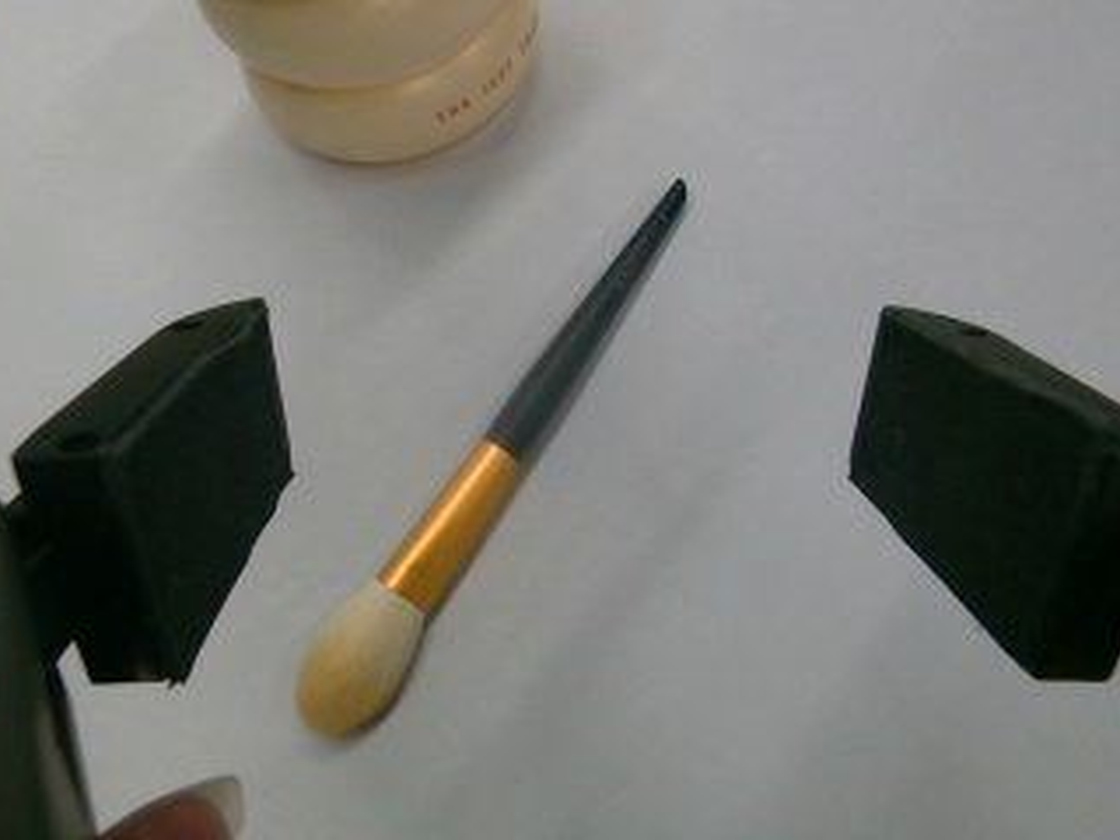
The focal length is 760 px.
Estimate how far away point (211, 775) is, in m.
0.190
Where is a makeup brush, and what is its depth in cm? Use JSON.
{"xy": [362, 656], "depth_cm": 18.5}
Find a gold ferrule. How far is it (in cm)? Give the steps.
Pixel: (418, 572)
Edge pixels: (403, 594), (506, 457)
Size in the image = √((506 - 403)² + (594 - 457)²) = 171 px
Actual size ≈ 4.4 cm
Distance from the camera = focal length · actual size / size in the image = 760 · 4.4 / 171 = 19.6 cm
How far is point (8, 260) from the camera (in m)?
0.267
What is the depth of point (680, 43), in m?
0.265
